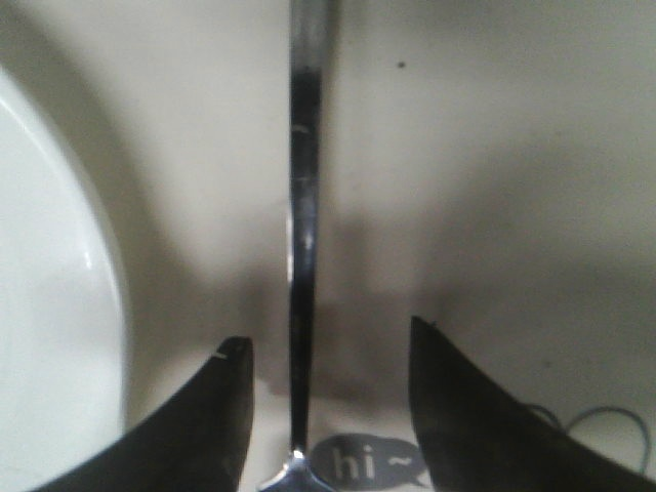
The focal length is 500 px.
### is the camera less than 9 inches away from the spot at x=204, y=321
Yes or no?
Yes

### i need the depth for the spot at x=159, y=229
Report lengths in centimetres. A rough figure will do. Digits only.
13

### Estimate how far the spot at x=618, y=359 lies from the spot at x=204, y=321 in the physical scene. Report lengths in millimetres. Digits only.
105

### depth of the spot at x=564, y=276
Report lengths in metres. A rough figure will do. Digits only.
0.12

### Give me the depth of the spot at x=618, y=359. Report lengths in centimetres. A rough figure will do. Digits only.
13

